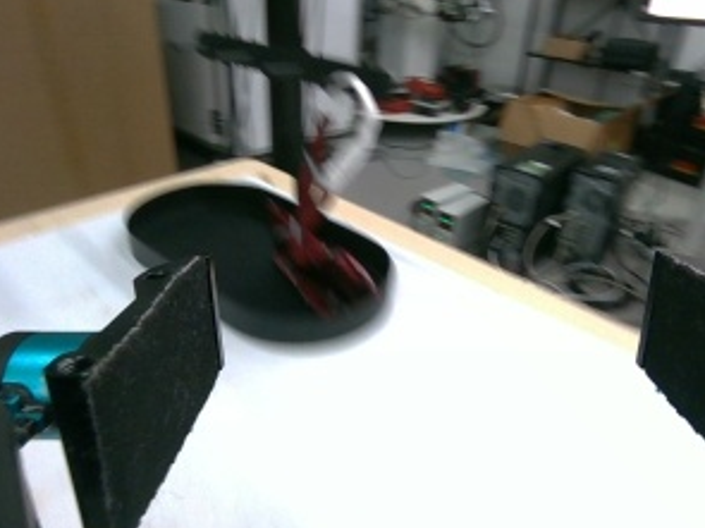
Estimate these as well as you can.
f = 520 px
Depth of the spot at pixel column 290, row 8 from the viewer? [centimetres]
roughly 129.3 cm

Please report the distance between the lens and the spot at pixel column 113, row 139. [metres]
roughly 1.929 m

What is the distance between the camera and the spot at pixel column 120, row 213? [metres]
roughly 0.600 m

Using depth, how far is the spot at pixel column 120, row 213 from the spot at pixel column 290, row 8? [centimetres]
roughly 91.1 cm

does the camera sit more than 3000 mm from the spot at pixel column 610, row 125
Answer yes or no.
no

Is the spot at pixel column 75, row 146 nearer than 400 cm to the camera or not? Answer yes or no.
yes

